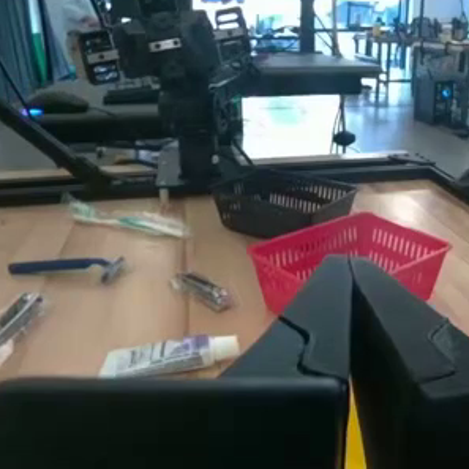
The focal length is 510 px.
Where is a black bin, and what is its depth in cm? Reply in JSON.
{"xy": [272, 215], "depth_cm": 57.3}
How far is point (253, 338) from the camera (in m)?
0.413
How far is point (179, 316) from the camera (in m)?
0.442
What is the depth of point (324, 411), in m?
0.034
